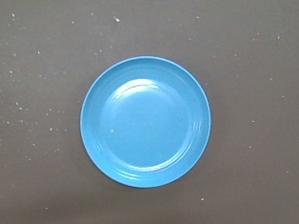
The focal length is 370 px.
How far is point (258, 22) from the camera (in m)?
0.563
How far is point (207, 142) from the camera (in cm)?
59.1
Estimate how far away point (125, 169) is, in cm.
58.2
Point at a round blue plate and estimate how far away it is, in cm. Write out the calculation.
Location: (146, 121)
Edges: (145, 56), (145, 188)
Size in the image = 188 - 56 = 132 px
Physical size ≈ 19.8 cm
Depth = focal length × physical size / size in the image = 370 × 19.8 / 132 = 55.5 cm
